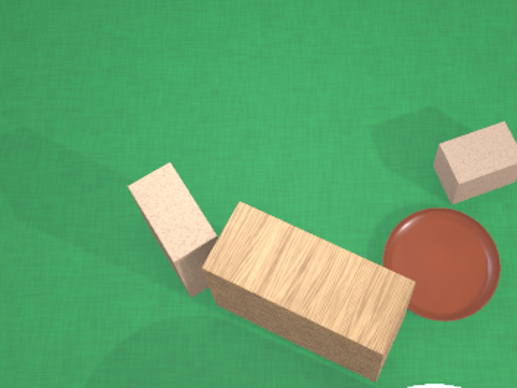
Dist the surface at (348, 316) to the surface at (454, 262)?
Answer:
238 mm
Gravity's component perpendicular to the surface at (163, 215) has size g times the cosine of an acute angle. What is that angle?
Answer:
0°
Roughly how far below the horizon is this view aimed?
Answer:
67°
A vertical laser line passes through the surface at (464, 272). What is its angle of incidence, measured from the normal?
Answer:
0°
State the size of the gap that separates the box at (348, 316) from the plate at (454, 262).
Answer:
7 mm
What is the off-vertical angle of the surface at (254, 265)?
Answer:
90°
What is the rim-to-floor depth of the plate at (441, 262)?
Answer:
12 mm
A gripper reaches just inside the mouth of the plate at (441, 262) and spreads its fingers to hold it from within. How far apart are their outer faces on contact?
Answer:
152 mm
